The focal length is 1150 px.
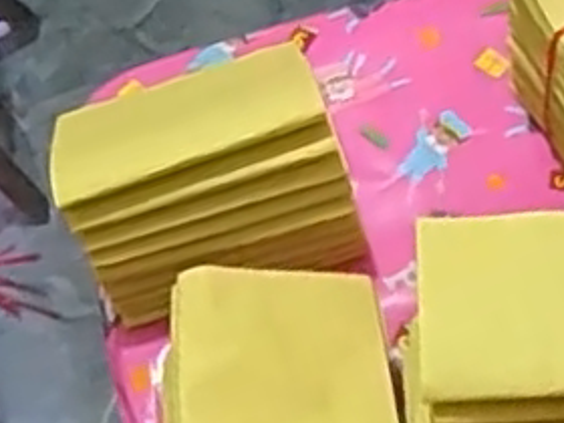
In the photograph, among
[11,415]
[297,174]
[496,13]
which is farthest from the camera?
[11,415]

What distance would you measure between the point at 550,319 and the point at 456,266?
58 mm

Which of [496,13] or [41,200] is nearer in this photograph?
[496,13]

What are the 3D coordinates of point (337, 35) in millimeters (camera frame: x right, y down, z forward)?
(40, -127, 824)

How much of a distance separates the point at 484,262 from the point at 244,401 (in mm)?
146

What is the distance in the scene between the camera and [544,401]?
0.571m

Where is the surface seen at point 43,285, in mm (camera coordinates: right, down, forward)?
(-325, 100, 1603)

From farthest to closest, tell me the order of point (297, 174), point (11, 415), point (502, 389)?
1. point (11, 415)
2. point (297, 174)
3. point (502, 389)

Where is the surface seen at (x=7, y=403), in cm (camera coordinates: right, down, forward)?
(-35.6, 24.9, 153.3)

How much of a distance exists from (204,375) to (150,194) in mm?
121

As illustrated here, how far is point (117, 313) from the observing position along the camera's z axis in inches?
28.90

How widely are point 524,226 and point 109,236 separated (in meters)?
0.238

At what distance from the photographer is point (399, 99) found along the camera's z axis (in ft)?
2.604

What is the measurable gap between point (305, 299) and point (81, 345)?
967 millimetres

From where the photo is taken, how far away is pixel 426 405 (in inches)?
22.70

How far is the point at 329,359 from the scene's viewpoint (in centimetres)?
61.6

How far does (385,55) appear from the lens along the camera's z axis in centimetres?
81.7

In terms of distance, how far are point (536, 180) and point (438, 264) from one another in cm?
17.4

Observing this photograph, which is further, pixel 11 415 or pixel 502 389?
pixel 11 415

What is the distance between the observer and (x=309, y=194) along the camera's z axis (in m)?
0.681

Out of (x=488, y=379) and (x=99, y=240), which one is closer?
(x=488, y=379)

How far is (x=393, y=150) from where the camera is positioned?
769mm

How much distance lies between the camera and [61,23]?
181.2cm
